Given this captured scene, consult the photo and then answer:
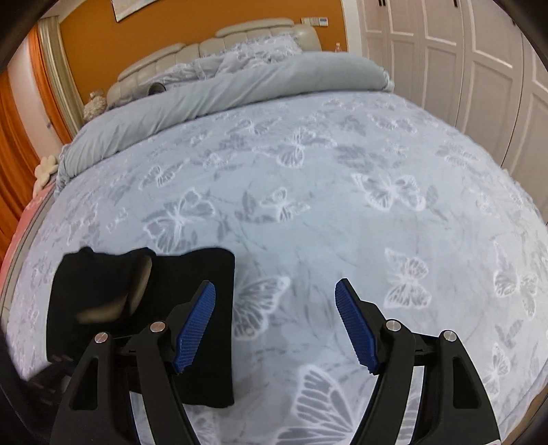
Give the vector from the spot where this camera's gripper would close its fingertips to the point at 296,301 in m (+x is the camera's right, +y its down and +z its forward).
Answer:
(0.021, 0.037, 0.083)

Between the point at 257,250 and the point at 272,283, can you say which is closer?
the point at 272,283

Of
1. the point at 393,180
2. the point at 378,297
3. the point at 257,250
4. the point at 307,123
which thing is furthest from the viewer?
the point at 307,123

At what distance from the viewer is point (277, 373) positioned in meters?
0.17

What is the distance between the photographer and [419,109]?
1.719ft

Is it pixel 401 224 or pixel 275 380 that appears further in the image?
pixel 401 224

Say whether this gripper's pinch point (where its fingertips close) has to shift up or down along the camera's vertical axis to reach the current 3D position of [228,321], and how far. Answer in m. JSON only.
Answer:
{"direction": "down", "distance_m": 0.054}

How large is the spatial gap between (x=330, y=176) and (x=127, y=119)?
0.96 m

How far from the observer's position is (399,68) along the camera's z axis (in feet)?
3.62

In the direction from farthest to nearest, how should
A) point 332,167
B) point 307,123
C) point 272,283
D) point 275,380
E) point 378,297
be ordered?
point 307,123
point 332,167
point 272,283
point 378,297
point 275,380

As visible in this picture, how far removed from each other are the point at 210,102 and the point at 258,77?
20.7cm

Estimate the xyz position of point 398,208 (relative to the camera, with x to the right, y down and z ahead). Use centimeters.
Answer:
(17.6, -3.2, 26.5)

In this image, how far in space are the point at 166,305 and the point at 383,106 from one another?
2.458 ft

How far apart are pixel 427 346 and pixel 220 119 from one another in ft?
2.51

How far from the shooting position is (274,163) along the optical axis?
15.08 inches

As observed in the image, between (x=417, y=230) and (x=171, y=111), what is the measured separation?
2.939 ft

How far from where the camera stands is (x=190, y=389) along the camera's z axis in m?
0.15

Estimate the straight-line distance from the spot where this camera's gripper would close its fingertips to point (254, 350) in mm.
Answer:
101

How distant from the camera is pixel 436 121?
1.493 ft

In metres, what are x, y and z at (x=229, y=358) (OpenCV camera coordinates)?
(-0.043, 0.120, 0.171)

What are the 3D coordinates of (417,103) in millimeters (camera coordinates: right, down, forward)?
(1081, -963, 1129)

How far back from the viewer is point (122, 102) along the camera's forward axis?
875mm

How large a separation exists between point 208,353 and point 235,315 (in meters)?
0.05

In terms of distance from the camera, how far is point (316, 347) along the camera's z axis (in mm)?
177

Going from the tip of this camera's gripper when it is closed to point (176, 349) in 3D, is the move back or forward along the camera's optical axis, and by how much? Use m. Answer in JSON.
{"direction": "back", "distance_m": 0.065}

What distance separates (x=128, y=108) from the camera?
0.76 metres

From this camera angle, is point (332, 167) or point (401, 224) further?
point (332, 167)
